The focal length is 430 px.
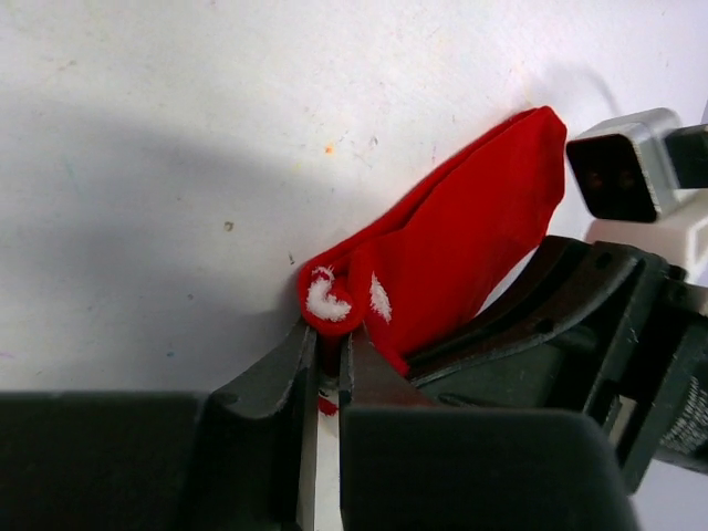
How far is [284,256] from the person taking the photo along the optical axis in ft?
0.468

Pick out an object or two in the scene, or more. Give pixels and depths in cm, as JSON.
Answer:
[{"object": "socks", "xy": [465, 242], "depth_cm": 19.8}]

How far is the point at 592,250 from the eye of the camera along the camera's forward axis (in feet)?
0.547

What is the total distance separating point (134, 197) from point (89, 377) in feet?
0.155

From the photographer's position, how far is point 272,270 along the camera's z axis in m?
0.141

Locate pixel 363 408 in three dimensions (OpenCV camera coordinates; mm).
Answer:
(1, 11, 35)

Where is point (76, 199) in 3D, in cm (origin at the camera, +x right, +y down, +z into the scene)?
(-6.3, -1.6, 9.9)

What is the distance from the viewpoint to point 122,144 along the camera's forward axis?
0.102 meters

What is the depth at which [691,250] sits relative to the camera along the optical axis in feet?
0.538

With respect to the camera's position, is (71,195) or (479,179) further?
(479,179)

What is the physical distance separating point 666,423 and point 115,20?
0.208 meters

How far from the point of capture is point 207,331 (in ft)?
0.424

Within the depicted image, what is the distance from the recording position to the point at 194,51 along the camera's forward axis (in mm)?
109

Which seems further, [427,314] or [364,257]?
[427,314]

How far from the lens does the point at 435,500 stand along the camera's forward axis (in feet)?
0.098

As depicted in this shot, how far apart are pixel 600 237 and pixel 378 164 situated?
0.117 metres

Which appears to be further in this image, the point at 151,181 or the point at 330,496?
the point at 151,181

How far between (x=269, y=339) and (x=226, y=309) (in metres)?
0.021
